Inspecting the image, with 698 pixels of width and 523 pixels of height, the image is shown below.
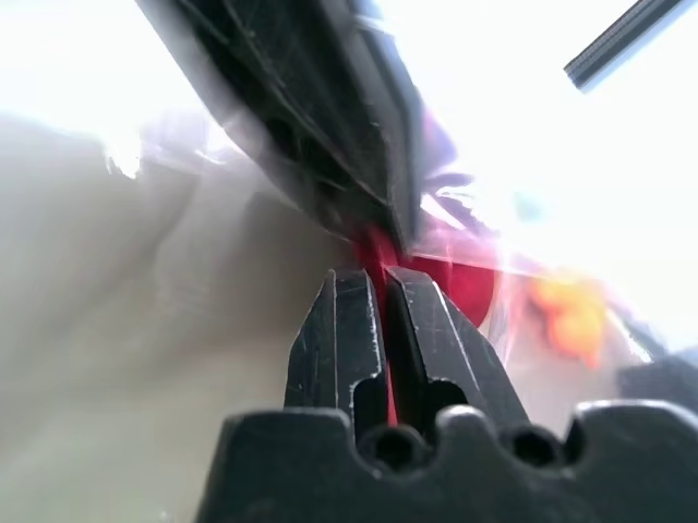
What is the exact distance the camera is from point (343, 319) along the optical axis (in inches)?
2.96

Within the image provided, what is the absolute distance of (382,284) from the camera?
3.77 inches

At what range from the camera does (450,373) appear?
6.5 centimetres

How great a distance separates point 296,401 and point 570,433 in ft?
0.128

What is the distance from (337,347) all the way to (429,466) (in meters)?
0.023

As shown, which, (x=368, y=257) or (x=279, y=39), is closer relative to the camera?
(x=279, y=39)

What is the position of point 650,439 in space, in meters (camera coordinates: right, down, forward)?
(0.040, 0.023, 0.055)

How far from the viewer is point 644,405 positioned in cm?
5.9

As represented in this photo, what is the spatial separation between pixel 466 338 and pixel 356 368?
2.0 cm

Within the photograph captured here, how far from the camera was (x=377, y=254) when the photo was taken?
0.103 m

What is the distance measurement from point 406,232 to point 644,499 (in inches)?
2.62

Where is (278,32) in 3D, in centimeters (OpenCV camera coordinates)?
(-1.0, -3.7, 6.9)

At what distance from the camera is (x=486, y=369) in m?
0.066

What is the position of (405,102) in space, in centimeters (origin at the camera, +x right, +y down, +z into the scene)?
(1.2, -3.2, 8.6)

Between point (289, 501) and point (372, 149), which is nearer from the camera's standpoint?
point (289, 501)

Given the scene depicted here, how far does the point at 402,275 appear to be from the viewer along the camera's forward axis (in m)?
0.091

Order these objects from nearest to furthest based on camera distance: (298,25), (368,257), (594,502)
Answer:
(594,502) → (298,25) → (368,257)

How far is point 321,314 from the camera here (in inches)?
3.07

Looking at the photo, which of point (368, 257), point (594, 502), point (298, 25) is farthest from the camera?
point (368, 257)

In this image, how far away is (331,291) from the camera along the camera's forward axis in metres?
0.085

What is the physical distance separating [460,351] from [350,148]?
0.142 feet
